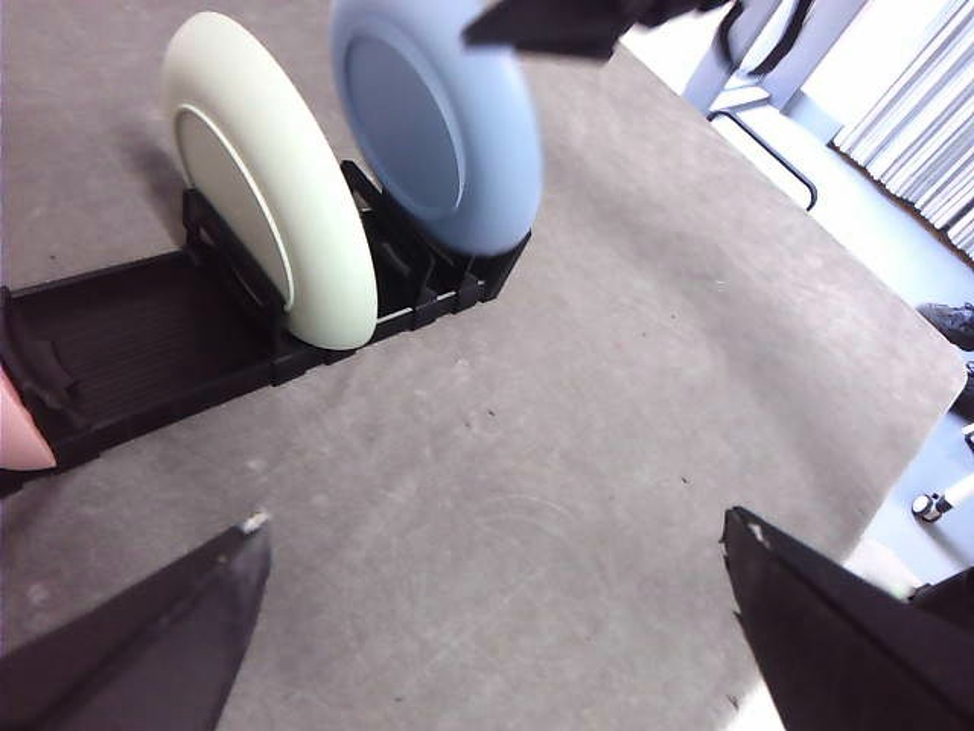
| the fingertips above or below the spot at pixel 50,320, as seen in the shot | Below |
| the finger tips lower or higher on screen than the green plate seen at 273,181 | Lower |
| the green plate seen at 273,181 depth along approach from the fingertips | 9.1in |
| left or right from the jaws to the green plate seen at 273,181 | Left |
